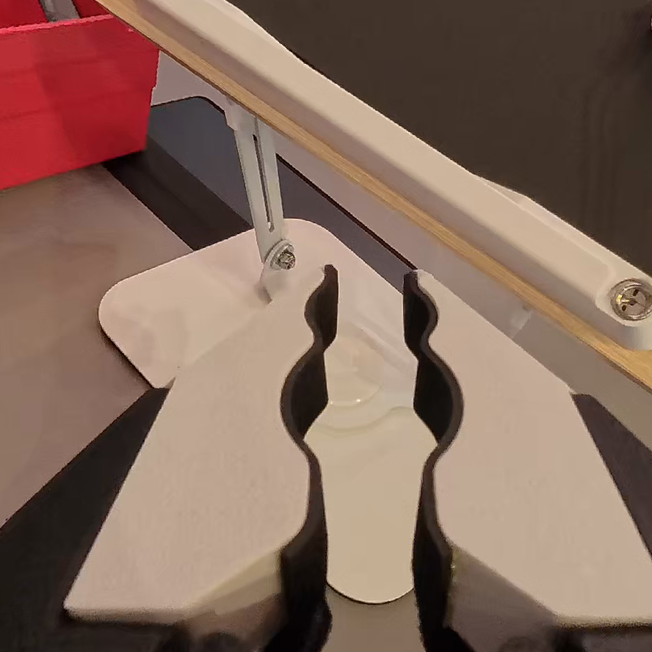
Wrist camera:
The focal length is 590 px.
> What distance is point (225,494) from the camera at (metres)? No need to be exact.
0.08 m
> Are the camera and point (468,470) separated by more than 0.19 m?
no
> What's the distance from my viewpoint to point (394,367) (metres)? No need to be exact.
0.34 m
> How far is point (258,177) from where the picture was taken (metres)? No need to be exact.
0.30 m
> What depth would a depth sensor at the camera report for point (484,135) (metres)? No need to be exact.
0.18 m
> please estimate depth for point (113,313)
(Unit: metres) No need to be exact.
0.33 m
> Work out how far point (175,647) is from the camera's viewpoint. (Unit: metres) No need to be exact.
0.06 m
